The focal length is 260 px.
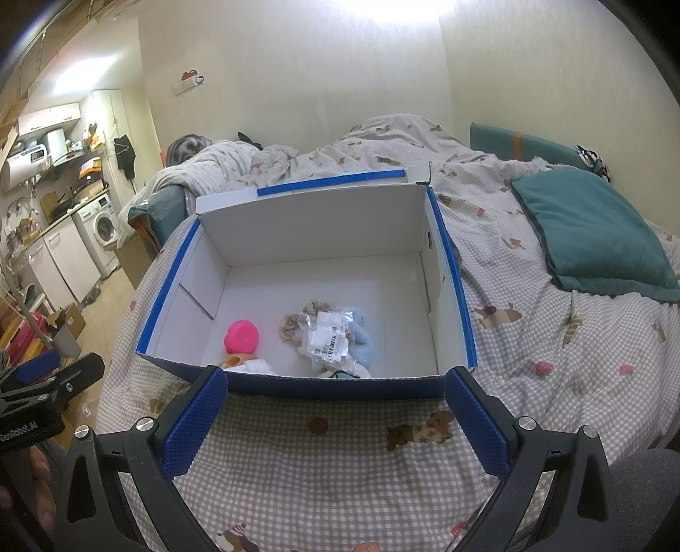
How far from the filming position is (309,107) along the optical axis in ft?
4.47

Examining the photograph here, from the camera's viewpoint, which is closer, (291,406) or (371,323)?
(291,406)

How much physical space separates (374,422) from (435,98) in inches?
77.88

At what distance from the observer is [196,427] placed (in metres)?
0.07

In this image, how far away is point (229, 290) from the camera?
0.41m

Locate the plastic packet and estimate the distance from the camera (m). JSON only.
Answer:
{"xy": [329, 335], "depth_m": 0.258}

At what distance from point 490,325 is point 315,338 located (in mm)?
238

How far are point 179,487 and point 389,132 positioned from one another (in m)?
1.48

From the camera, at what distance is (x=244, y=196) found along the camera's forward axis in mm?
505

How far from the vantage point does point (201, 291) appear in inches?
13.99

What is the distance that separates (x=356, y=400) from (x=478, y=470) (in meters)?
0.15

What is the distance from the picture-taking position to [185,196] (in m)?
0.67

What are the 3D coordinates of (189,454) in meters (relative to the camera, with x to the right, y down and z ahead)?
(-0.050, 0.054, 0.066)

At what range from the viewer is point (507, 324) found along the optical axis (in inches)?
12.01

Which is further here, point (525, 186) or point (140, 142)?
point (140, 142)

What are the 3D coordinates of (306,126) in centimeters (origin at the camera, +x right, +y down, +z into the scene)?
(-20.5, -109.0, 143.7)

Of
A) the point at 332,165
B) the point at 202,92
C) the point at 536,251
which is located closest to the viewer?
the point at 536,251

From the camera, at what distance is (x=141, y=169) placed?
7.916 feet
